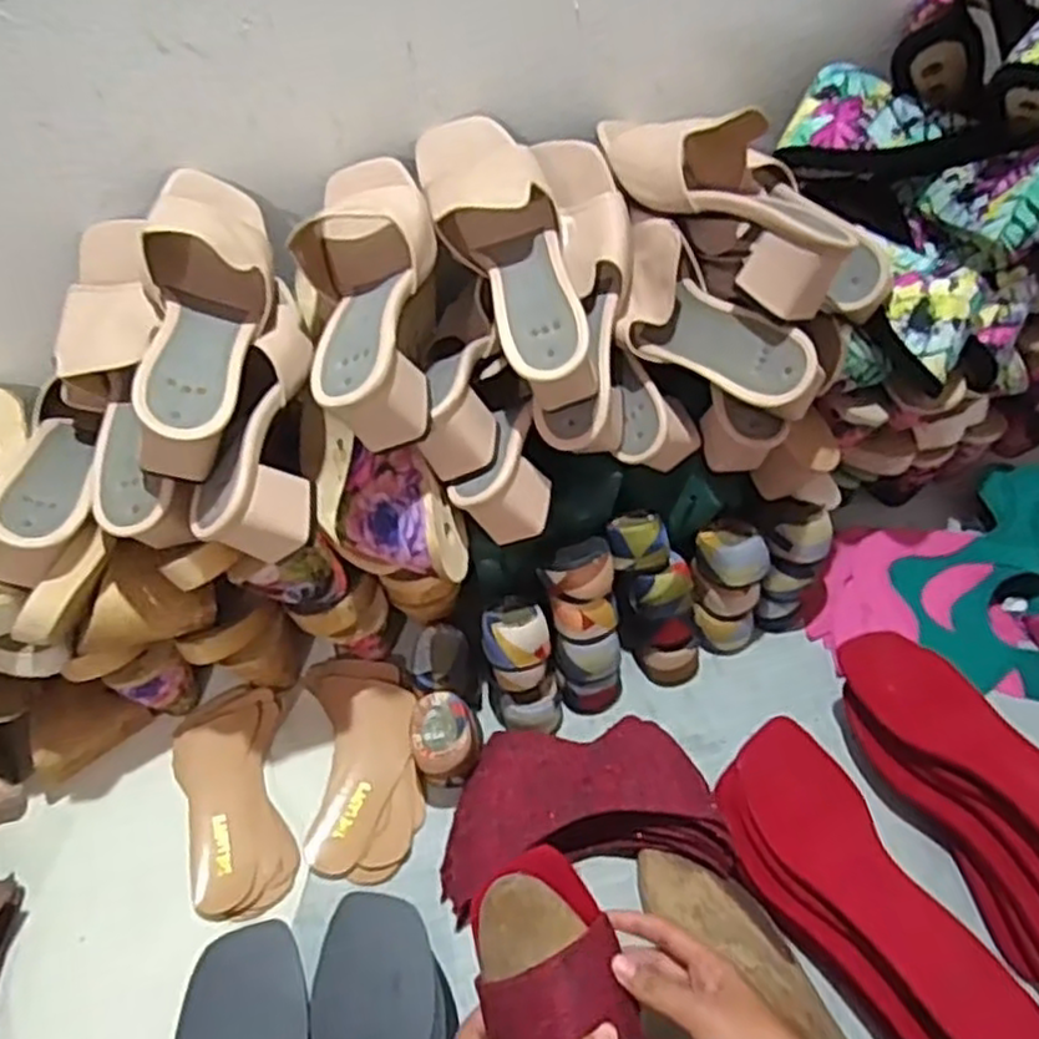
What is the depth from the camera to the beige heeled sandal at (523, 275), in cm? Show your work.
Opposite edges: (462, 117), (564, 405)
True size parallel to the image plane ≈ 21.8 cm
Apparent size = √((564 − 462)² + (405 − 117)²) = 306 px
Focal length ≈ 850 px
Distance from the camera = focal length × true size / apparent size = 850 × 21.8 / 306 = 60.6 cm
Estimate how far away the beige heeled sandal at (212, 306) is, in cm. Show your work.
Opposite edges: (212, 175), (191, 482)
True size parallel to the image plane ≈ 20.6 cm
Apparent size = √((212 − 191)² + (482 − 175)²) = 308 px
Distance from the camera = focal length × true size / apparent size = 850 × 20.6 / 308 = 56.9 cm
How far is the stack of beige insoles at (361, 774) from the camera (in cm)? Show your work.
Opposite edges: (364, 660), (365, 884)
True size parallel to the image plane ≈ 18.5 cm
Apparent size = √((365 − 364)² + (884 − 660)²) = 224 px
Distance from the camera = focal length × true size / apparent size = 850 × 18.5 / 224 = 70.2 cm
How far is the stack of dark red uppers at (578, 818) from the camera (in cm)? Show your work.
Opposite edges: (440, 876), (727, 829)
True size parallel to the image plane ≈ 21.9 cm
Apparent size = √((727 − 440)² + (876 − 829)²) = 291 px
Distance from the camera = focal length × true size / apparent size = 850 × 21.9 / 291 = 64.0 cm
